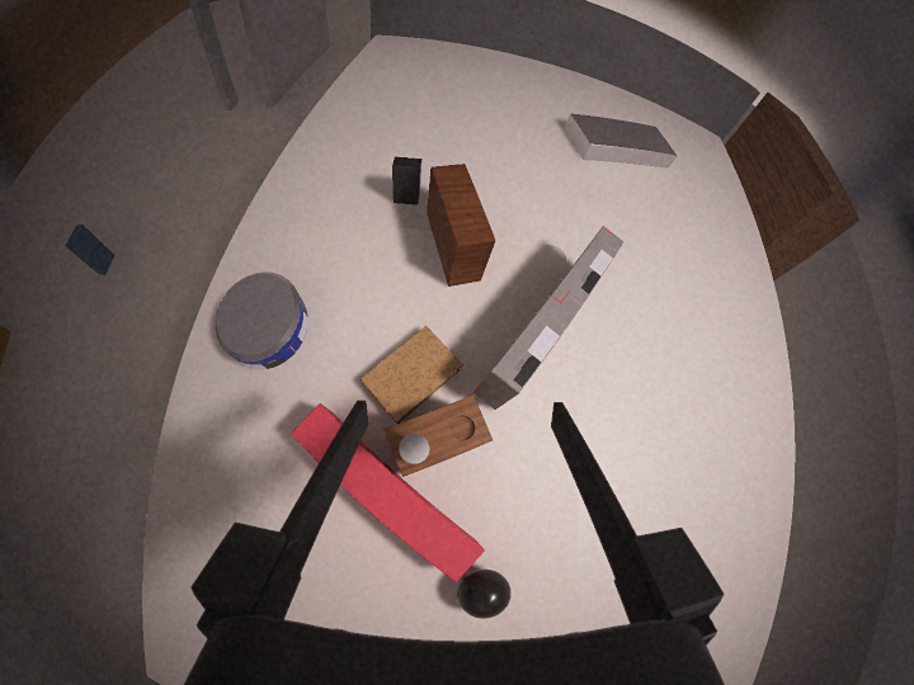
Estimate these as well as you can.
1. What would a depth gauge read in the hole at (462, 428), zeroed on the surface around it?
0.4 centimeters
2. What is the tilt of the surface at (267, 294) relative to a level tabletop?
0°
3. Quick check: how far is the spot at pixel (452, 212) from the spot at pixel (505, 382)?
14.9 centimeters
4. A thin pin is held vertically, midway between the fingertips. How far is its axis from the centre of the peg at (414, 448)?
2.3 centimeters
